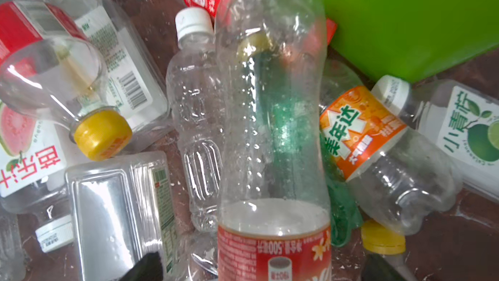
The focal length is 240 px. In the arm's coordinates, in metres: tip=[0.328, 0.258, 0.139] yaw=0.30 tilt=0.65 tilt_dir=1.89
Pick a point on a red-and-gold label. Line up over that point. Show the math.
Red-and-gold label: pixel (275, 279)
Where the gripper would land: (256, 253)
Gap right in the image: about 0.008 m
Gap up in the image: about -0.010 m
Image right, in the arm's axes = (cos(yaw), sin(yaw)) = (cos(0.30), sin(0.30)) = (0.955, 0.296)
Image up, in the arm's axes = (-sin(yaw), cos(yaw)) = (-0.296, 0.955)
Move = gap right * image right + gap up * image up = 0.008 * (0.955, 0.296) + (-0.010) * (-0.296, 0.955) = (0.011, -0.007) m
Goal = tip + move = (0.328, 0.258) + (0.011, -0.007) = (0.339, 0.251) m
Distance to move = sqrt(0.011^2 + (-0.007)^2) = 0.013 m
Lined up before the move (within 0.02 m)? 0.013 < 0.02, so yes
